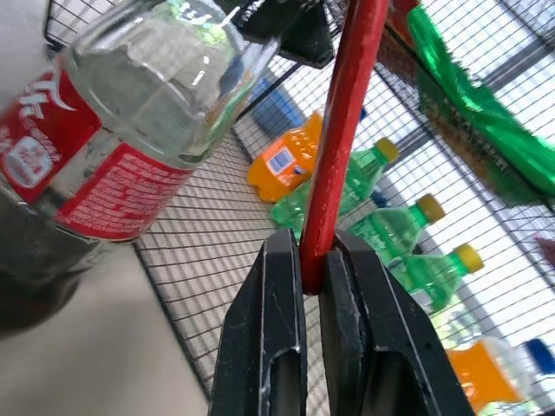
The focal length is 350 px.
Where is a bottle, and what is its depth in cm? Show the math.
Pixel: (392, 230)
Endpoints: (387, 208), (413, 248)
Size in pixels = √((413 - 387)² + (248 - 208)²) = 48 px
Physical size ≈ 5.2 cm
Distance = focal length · physical size / size in pixels = 350 · 5.2 / 48 = 37.9 cm
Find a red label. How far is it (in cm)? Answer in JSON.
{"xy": [120, 201], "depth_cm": 11.2}
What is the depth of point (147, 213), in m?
0.123
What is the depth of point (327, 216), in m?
0.081
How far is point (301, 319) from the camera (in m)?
0.064
